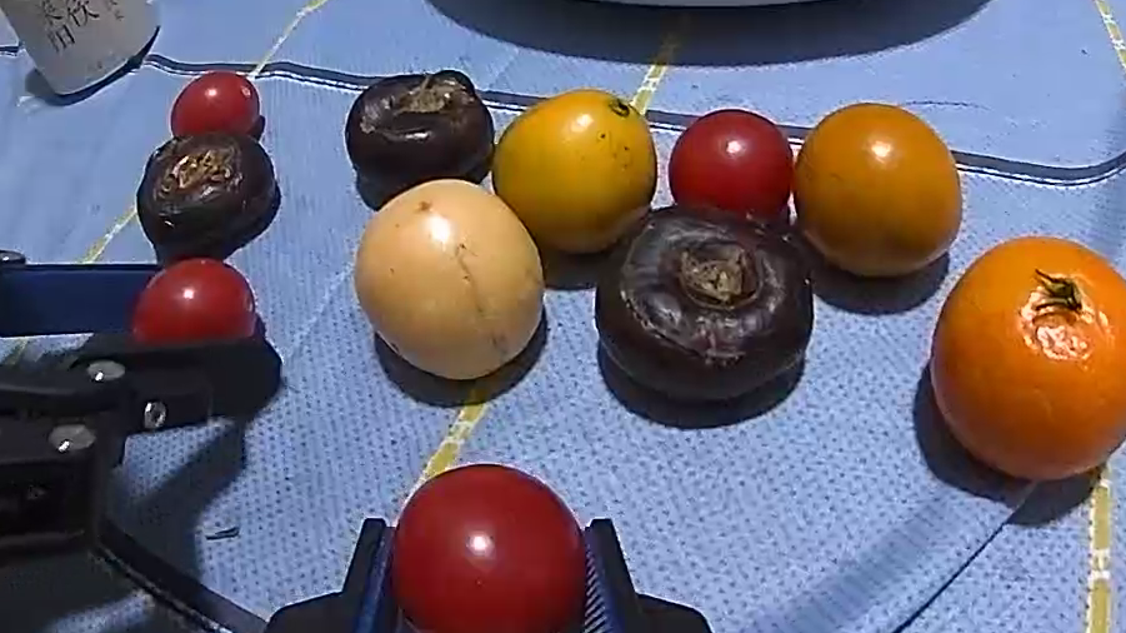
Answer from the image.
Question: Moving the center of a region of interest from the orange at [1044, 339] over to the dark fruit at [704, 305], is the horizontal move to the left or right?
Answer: left

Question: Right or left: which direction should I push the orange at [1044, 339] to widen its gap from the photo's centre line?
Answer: right

